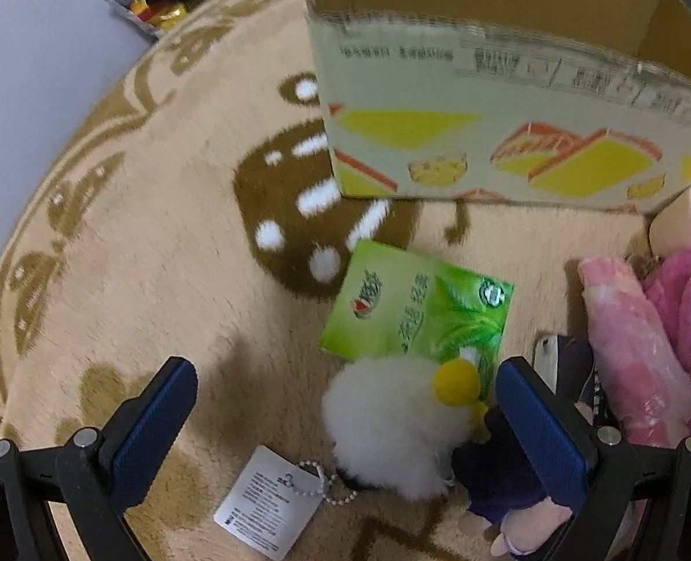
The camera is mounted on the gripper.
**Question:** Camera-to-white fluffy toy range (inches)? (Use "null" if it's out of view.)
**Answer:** It's about 4.3 in away.

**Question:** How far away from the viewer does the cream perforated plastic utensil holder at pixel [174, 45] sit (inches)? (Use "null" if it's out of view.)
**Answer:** null

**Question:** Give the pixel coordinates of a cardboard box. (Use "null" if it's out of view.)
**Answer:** [497, 158]

